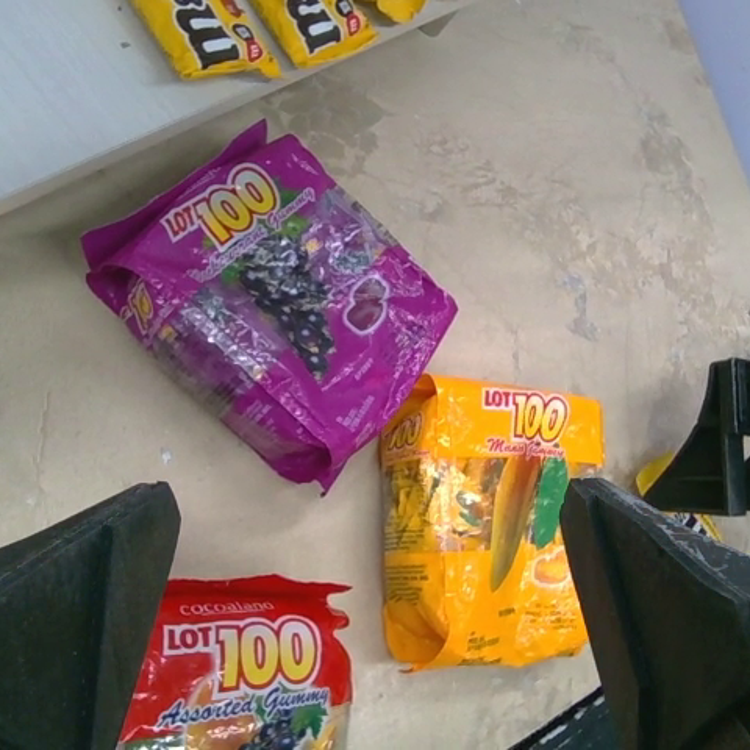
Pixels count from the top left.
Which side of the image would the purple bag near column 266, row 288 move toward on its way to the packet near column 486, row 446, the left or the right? right
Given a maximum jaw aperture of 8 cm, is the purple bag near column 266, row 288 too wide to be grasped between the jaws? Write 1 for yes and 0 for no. 1
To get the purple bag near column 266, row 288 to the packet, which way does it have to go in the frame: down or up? down
